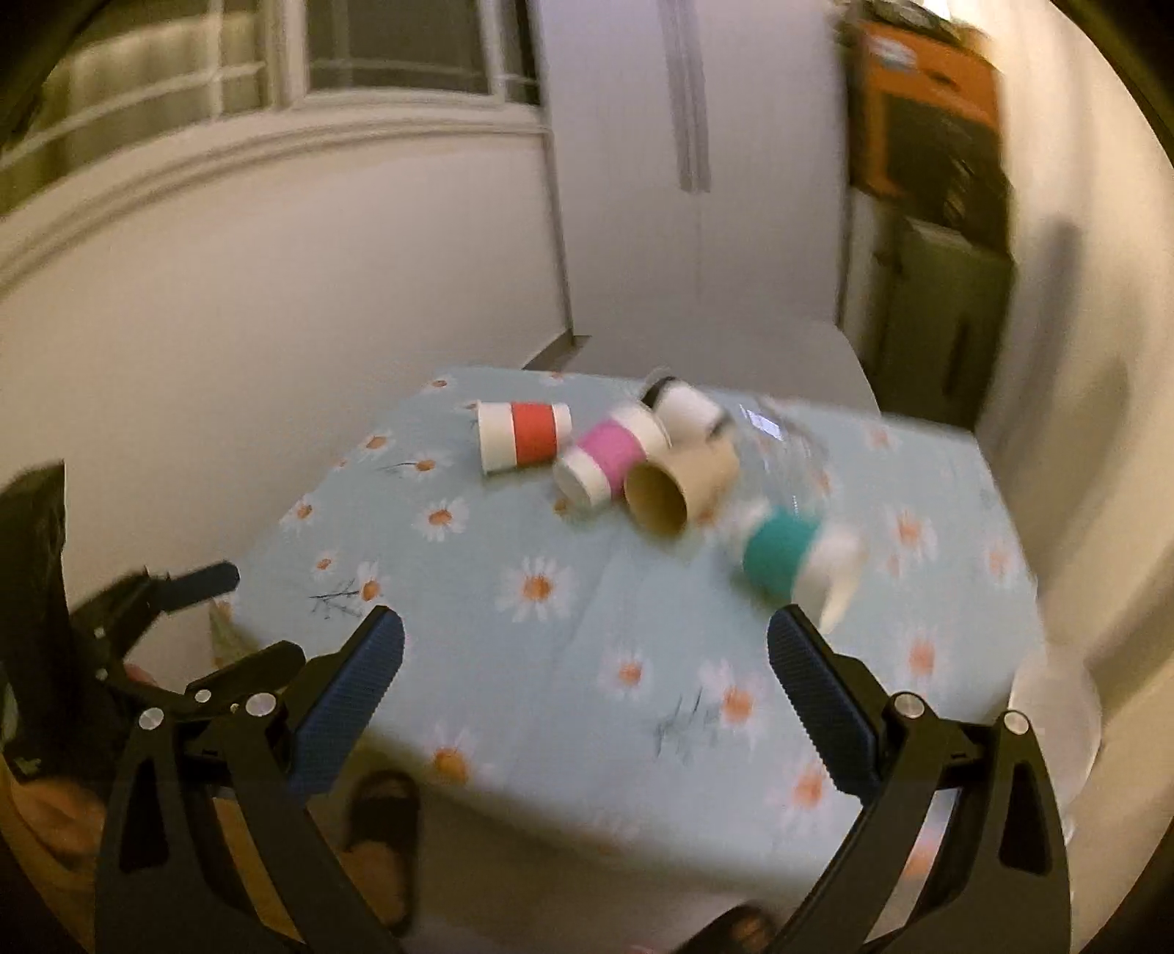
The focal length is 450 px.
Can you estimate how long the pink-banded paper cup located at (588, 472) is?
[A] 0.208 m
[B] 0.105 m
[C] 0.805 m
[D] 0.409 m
[B]
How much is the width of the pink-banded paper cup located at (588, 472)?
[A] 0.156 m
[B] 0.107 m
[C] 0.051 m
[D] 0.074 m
[C]
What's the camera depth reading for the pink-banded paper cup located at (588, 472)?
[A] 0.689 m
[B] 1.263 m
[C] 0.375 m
[C]
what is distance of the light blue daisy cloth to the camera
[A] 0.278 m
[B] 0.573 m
[A]
